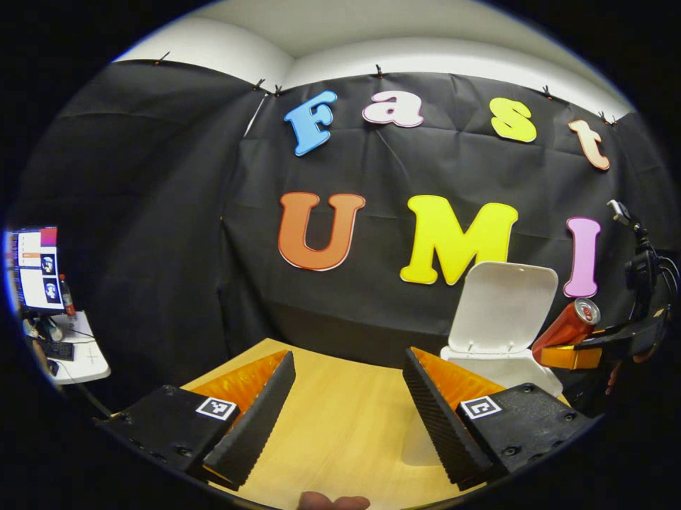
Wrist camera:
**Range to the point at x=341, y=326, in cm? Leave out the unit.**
72.1

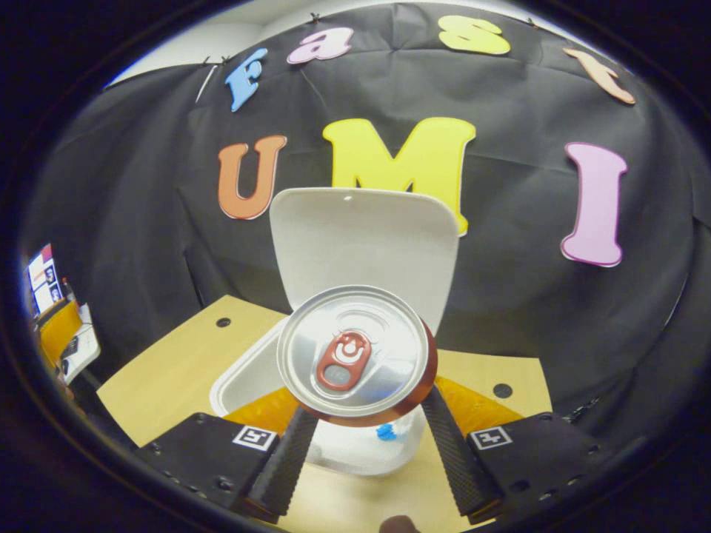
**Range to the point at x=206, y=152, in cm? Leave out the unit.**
69.1

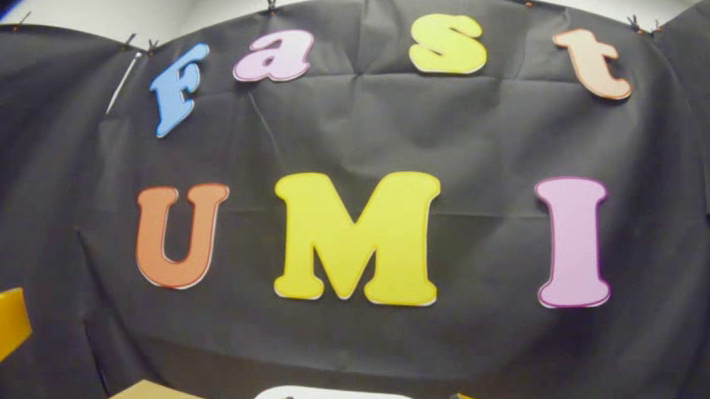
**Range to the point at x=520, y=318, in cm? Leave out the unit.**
52.5

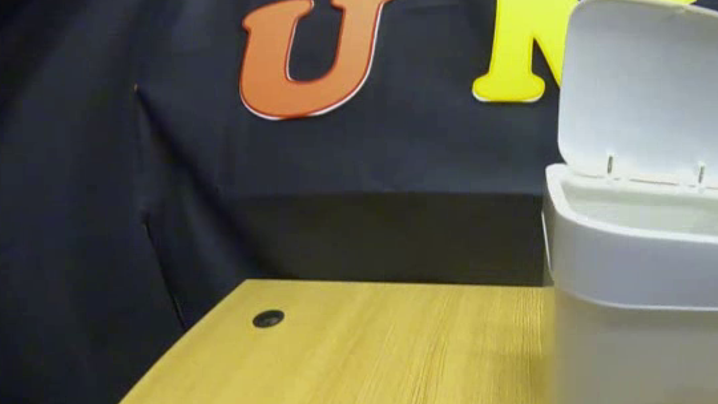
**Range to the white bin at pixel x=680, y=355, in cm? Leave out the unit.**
16.8

